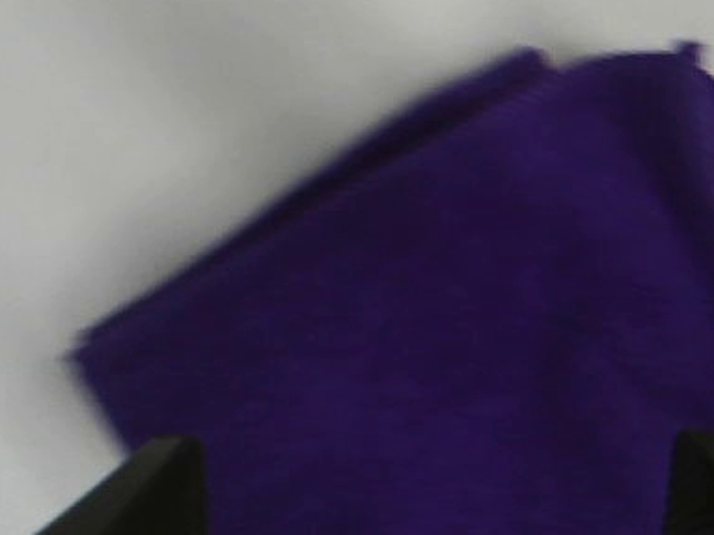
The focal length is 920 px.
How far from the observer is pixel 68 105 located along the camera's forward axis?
0.751ft

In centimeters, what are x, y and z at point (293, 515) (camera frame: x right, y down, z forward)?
(-1.6, 6.2, 23.3)

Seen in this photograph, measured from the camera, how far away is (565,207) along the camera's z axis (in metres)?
0.24

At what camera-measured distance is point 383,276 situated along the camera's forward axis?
24.0 centimetres

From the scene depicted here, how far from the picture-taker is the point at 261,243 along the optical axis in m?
0.23

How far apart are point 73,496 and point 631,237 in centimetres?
15.4

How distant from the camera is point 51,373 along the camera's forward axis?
22.8cm

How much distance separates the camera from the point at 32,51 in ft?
0.75

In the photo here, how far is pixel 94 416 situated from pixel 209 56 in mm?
93

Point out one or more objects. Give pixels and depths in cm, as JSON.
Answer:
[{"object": "towel", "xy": [474, 412], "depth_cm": 24.0}]

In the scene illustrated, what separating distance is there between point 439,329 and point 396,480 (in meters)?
0.04

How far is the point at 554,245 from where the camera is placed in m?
0.24

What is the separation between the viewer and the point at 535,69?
246 mm

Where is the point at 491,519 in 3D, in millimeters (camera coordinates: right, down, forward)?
(35, 66, 238)

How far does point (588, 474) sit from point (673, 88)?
0.11m
